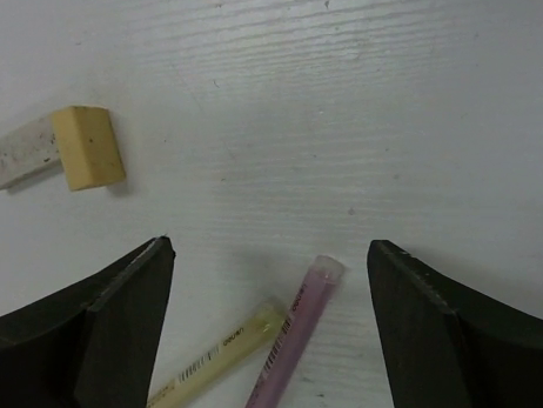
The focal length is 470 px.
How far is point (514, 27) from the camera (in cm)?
14.4
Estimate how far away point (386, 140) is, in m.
0.16
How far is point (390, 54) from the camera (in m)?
0.16
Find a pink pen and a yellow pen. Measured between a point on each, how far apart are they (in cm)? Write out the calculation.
Pink pen: pixel (285, 358), depth ~ 17.5 cm
Yellow pen: pixel (208, 363), depth ~ 18.7 cm
Gap in the image plane ~ 3.1 cm
Depth gap = 18.7 - 17.5 = 1.2 cm
Distance = sqrt(gap in the image plane**2 + depth gap**2) = sqrt(3.1**2 + 1.2**2) = 3.3 cm
